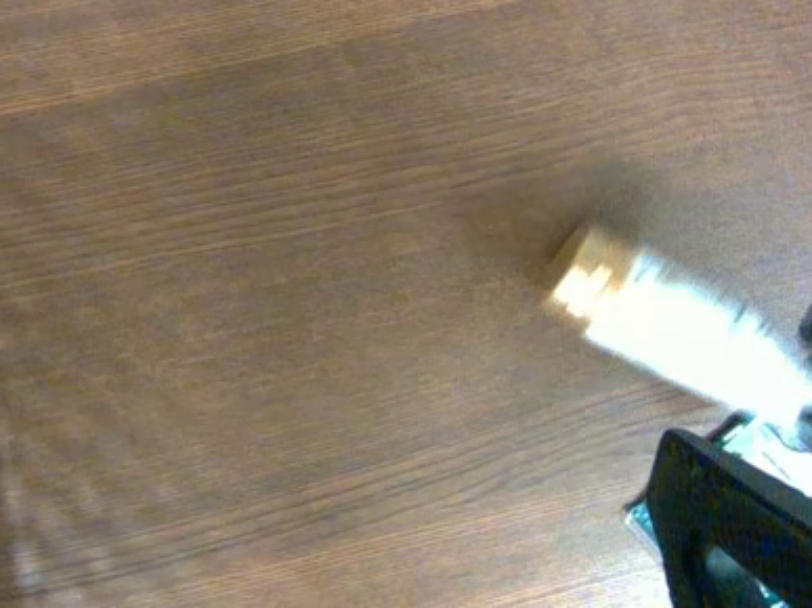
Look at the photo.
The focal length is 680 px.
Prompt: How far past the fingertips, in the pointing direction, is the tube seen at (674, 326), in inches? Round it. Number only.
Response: 9

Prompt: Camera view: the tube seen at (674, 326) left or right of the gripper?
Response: right

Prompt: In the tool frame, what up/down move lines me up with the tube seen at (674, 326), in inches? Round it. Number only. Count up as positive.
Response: -5

